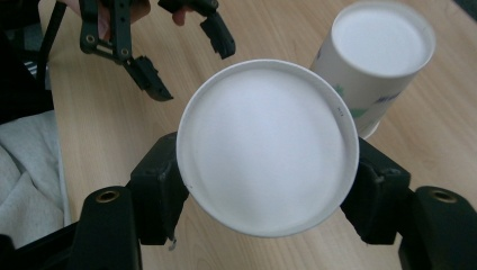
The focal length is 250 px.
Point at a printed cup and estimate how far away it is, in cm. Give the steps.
Location: (383, 51)
Edge pixels: (330, 28), (405, 86)
Size in the image = sqrt((405 - 330)^2 + (86 - 28)^2) = 95 px
Physical size ≈ 5.8 cm
Depth = focal length * physical size / size in the image = 250 * 5.8 / 95 = 15.3 cm
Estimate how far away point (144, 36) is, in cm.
38.1
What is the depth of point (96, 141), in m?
0.322
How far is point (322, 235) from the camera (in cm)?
26.5
